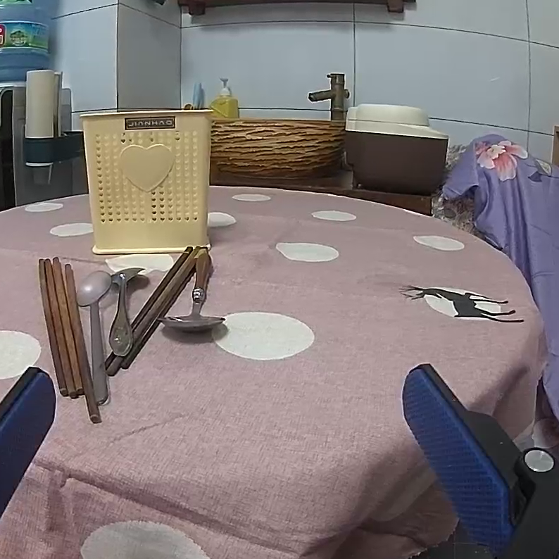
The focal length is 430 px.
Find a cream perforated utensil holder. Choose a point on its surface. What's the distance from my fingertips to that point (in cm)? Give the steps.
Where the fingertips would meet: pixel (231, 365), depth ≈ 12.9 cm
Cream perforated utensil holder: pixel (146, 161), depth ≈ 44.2 cm
Forward = object depth - fingertip depth = 44.2 - 12.9 = 31.3 cm
Right of the fingertips ≈ -8.6 cm
Down from the fingertips ≈ -12.5 cm
Total distance = sqrt(forward^2 + right^2 + down^2) = sqrt(31.3^2 + (-8.6)^2 + (-12.5)^2) = 34.8 cm
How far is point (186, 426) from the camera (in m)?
0.20
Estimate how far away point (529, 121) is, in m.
1.09
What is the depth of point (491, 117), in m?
1.13
